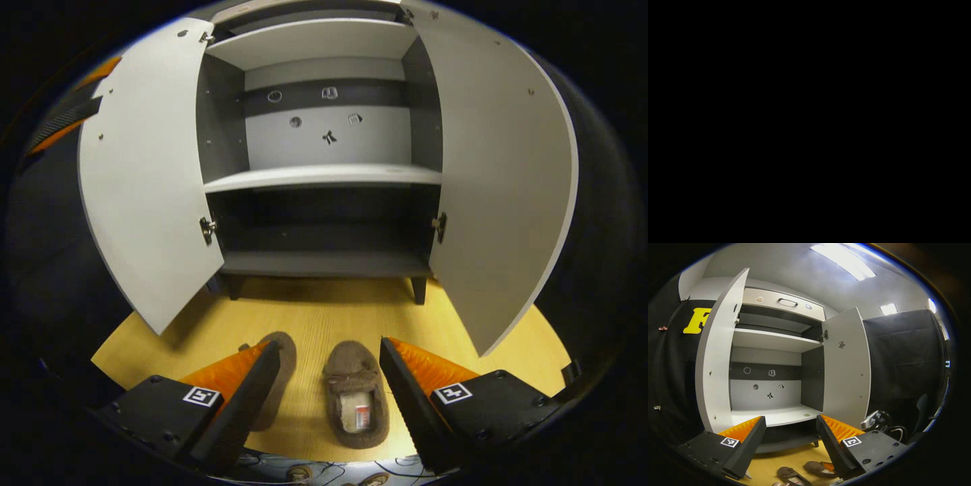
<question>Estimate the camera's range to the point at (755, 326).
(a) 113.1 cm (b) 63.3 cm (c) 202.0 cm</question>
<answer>b</answer>
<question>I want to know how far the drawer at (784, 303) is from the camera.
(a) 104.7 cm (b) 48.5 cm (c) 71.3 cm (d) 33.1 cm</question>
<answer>b</answer>
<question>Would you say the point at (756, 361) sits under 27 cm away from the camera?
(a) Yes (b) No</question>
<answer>b</answer>
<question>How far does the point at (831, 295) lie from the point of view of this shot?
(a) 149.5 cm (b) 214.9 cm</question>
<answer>b</answer>
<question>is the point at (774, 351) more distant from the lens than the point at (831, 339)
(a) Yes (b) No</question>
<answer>a</answer>
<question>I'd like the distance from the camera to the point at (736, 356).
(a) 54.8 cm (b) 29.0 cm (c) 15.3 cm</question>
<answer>a</answer>
